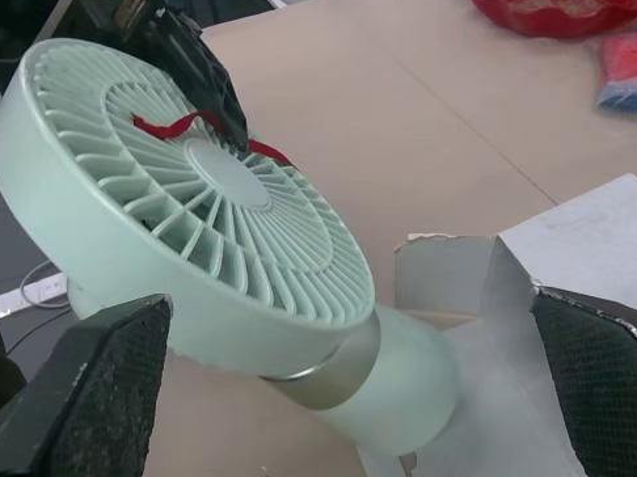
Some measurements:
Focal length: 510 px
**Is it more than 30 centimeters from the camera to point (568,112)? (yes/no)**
Yes.

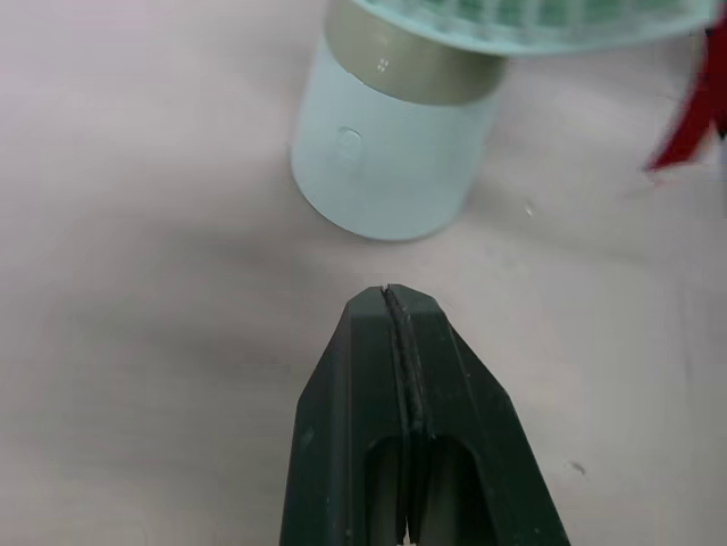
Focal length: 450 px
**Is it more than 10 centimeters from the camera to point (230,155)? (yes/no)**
Yes.

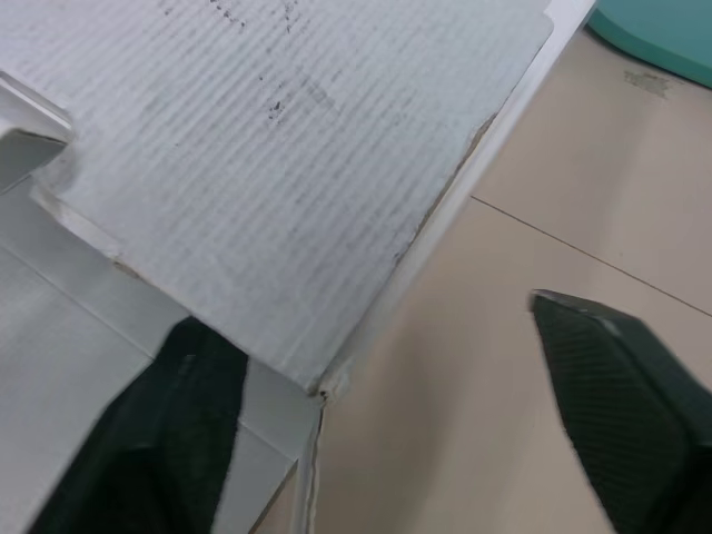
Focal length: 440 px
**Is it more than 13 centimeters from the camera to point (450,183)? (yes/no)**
No.

